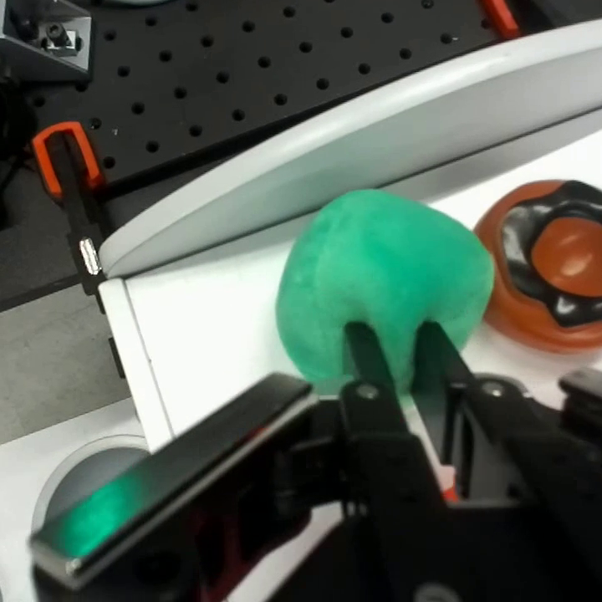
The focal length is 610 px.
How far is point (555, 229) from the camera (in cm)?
19.8
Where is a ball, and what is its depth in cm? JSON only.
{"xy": [376, 259], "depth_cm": 16.8}
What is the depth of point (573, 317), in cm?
19.2
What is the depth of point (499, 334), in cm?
21.6
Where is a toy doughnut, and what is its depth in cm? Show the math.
Location: (577, 256)
Endpoints: (560, 181), (579, 351)
Size in pixels = √((579 - 560)² + (351 - 181)²) = 171 px
Real size ≈ 5.6 cm
Distance from the camera = focal length × real size / size in pixels = 610 × 5.6 / 171 = 20.0 cm
